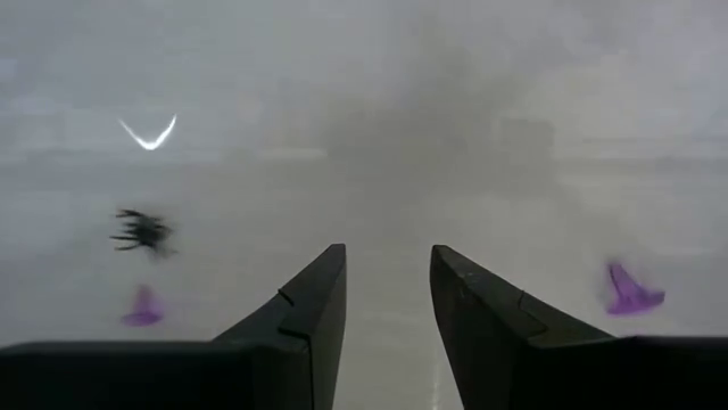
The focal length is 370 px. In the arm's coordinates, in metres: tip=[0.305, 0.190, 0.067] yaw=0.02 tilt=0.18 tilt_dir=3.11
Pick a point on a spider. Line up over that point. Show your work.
Spider: at (143, 231)
Going straight down, the gripper lands at: (413, 194)
Gap right in the image ≈ -0.147 m
Gap up in the image ≈ -0.030 m
Image right, in the arm's axes = (cos(yaw), sin(yaw)) = (cos(0.02), sin(0.02)) = (1.000, 0.020)
Image up, in the arm's axes = (-sin(yaw), cos(yaw)) = (-0.020, 1.000)
Move = gap right × image right + gap up × image up = -0.147 × (1.000, 0.020) + (-0.030) × (-0.020, 1.000) = (-0.146, -0.033) m
New position = tip + move = (0.305, 0.190) + (-0.146, -0.033) = (0.159, 0.157) m
Length of the move = √((-0.146)² + (-0.033)²) = 0.150 m
Lined up before the move (within 0.02 m)? 0.150 ≥ 0.02, so no
